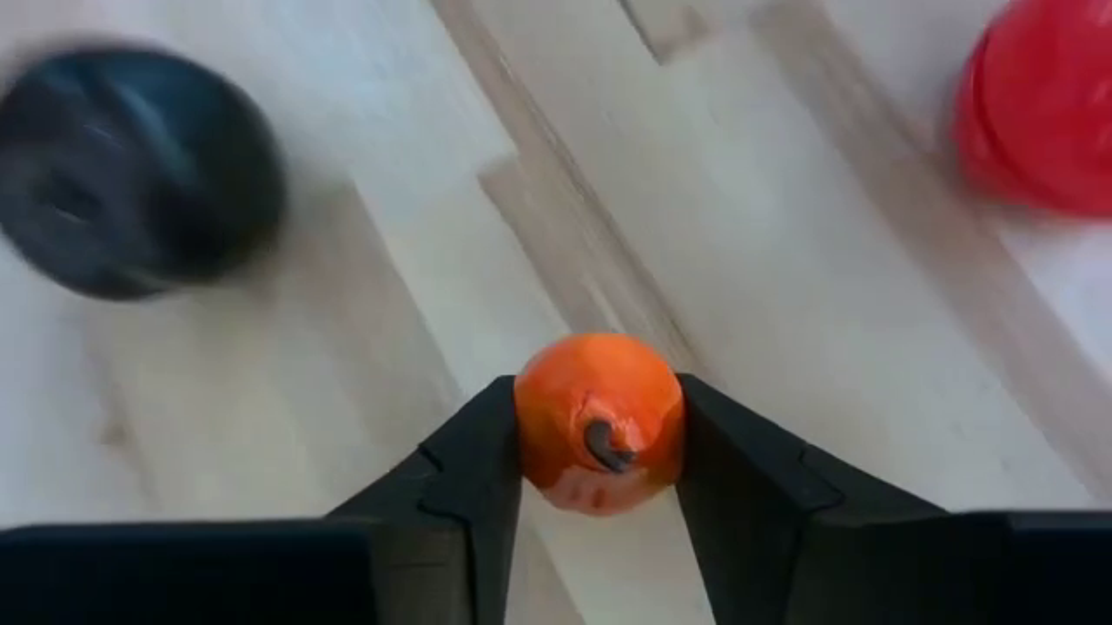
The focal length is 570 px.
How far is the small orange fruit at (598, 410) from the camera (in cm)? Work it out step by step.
Physical size ≈ 2.9 cm
Opposite edges: (598, 334), (598, 514)
Size in the image = 514 − 334 = 180 px
Distance from the camera = focal length × physical size ÷ size in the image = 570 × 2.9 ÷ 180 = 9.2 cm
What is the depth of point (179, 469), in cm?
15.5
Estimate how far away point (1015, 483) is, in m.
0.127
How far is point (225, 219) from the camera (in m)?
0.125
